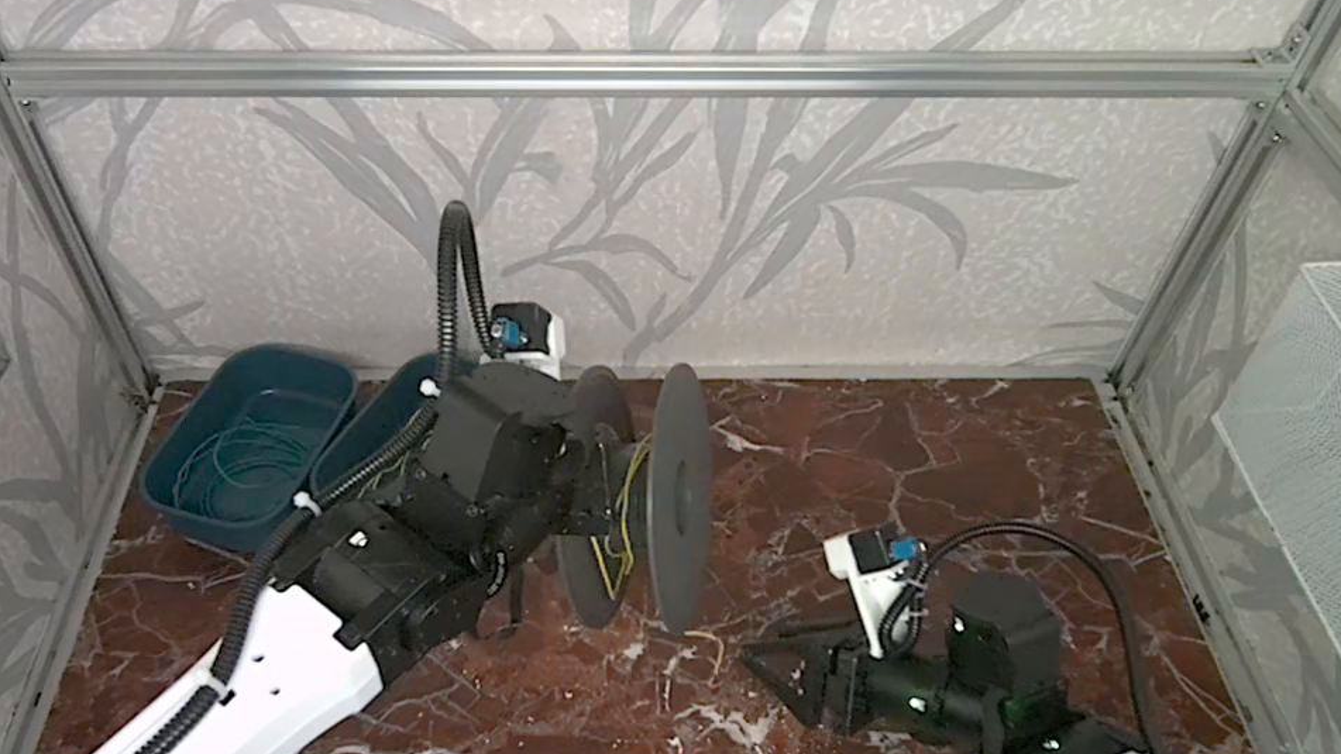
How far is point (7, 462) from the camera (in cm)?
102.1
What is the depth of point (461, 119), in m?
1.027
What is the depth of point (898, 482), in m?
1.143
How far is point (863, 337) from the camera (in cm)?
125.0
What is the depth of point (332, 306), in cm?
120.6
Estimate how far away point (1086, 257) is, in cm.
116.5
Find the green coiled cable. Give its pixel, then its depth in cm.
(243, 468), 114.7 cm
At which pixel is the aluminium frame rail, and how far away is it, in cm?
(1285, 79), 96.2 cm
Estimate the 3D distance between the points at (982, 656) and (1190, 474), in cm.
66.9
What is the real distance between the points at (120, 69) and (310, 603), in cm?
70.4
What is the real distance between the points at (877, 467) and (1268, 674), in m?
0.429
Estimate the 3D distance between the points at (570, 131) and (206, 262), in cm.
44.0
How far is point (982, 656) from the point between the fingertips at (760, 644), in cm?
19.7
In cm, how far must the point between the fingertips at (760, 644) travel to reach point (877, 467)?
39.6
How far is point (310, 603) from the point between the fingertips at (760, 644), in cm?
44.1
